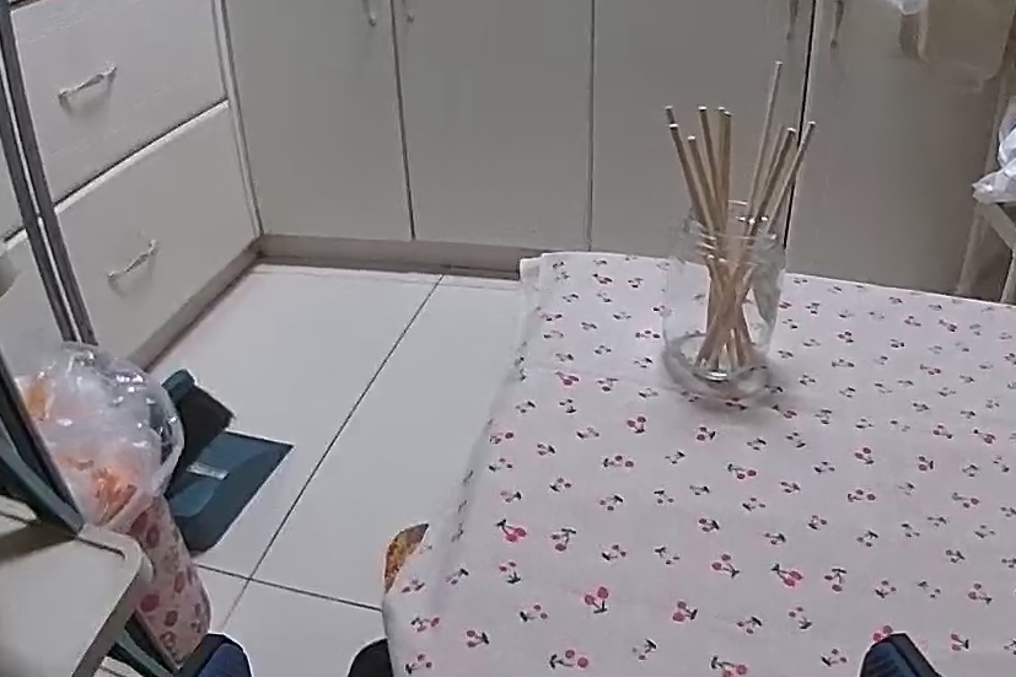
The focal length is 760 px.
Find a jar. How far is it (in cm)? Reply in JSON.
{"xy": [724, 275], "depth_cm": 50.8}
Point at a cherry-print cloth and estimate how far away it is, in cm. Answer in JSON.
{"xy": [634, 630], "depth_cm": 38.3}
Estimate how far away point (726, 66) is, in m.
1.175
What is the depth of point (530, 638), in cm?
37.8
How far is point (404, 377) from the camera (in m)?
1.302
